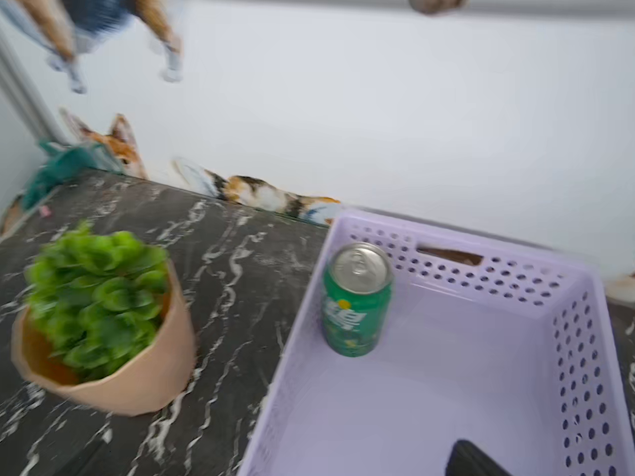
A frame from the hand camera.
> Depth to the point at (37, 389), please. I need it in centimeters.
34.4 centimetres
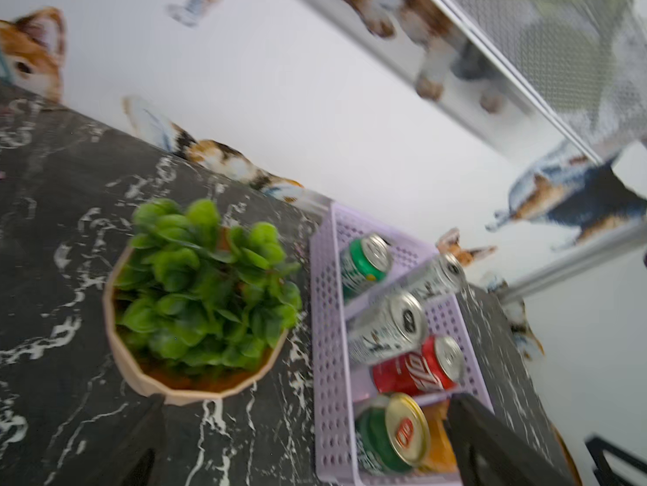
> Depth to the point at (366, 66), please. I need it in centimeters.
37.7 centimetres
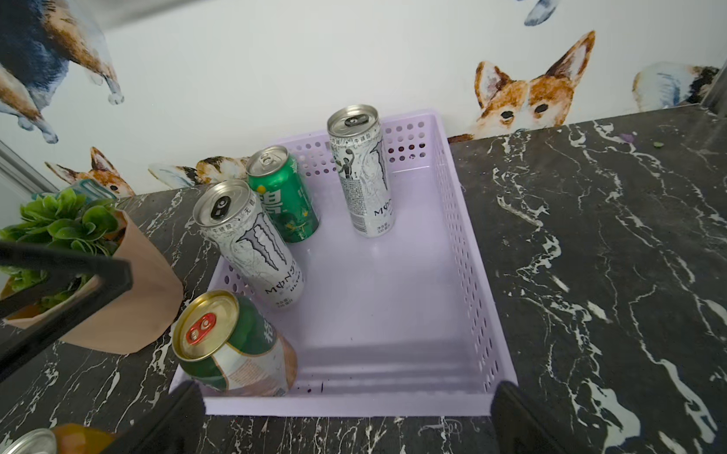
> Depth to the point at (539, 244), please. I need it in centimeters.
33.6 centimetres
